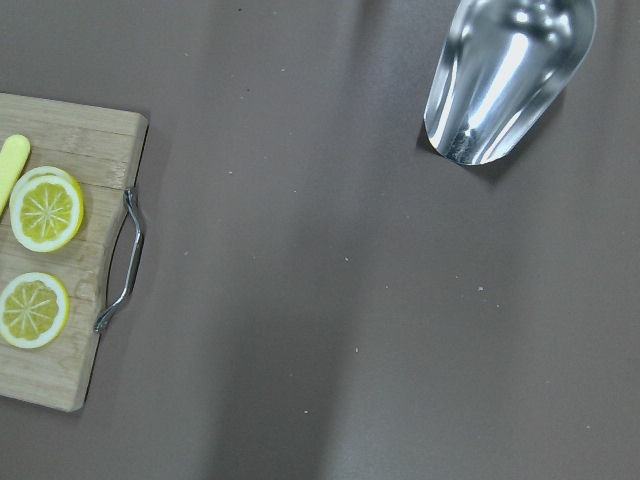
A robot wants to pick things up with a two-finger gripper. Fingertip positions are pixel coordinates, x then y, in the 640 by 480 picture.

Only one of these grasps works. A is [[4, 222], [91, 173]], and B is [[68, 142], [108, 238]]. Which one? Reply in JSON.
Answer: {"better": "A", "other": "slips"}

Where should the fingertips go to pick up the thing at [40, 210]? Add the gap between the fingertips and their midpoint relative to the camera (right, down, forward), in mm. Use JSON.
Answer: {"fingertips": [[11, 237], [93, 181]], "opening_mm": 80, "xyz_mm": [-214, -23, 368]}

